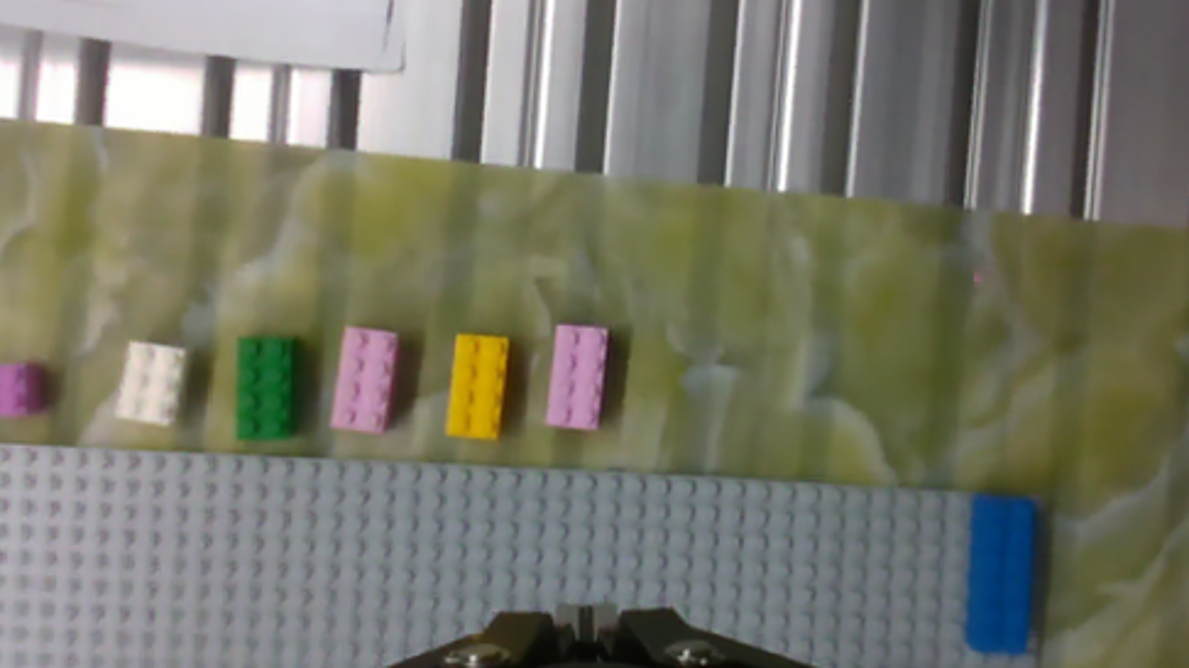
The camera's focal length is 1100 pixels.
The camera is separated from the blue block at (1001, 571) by 34 cm.
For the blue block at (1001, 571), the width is 2 cm.
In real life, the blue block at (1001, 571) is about 5 cm long.
